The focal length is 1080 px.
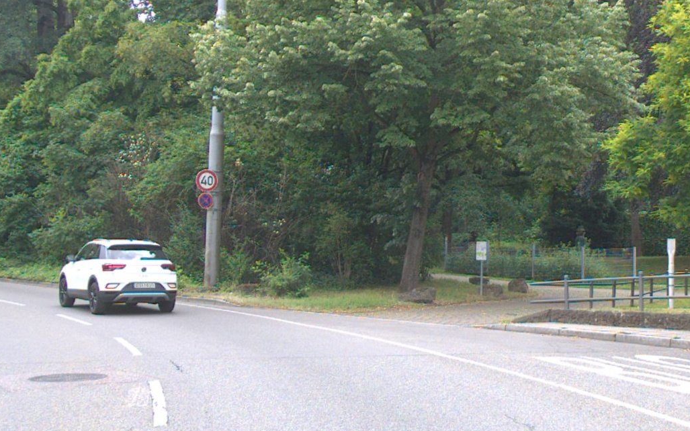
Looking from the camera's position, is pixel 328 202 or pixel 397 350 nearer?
pixel 397 350

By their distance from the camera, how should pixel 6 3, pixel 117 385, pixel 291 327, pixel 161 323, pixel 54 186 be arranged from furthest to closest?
pixel 6 3
pixel 54 186
pixel 161 323
pixel 291 327
pixel 117 385

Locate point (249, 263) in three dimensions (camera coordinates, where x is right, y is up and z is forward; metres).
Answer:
(-2.72, -1.31, 31.45)

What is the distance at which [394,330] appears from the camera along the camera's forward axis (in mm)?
19469

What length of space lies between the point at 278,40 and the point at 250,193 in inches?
309

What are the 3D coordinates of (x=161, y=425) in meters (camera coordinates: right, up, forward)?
(-1.53, -1.69, 9.28)

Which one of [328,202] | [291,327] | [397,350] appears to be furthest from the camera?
[328,202]

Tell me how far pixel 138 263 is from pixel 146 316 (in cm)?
113

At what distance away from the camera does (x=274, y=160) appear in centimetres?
3507

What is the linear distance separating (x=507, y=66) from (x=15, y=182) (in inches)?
912

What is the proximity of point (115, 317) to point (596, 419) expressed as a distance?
52.5ft

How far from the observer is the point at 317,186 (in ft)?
118

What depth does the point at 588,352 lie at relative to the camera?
1525cm

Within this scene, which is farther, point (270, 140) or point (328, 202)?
point (328, 202)

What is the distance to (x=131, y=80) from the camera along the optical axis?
4129cm

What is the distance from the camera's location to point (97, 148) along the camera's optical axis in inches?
1572

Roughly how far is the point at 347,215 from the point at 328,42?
705 cm

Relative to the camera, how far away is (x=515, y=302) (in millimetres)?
29010

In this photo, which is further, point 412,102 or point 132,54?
point 132,54

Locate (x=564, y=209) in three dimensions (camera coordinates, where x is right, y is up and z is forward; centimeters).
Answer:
(1247, 31, 6091)

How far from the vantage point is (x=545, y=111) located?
2762 centimetres

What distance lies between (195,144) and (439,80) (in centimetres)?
999

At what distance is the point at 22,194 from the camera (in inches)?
1657
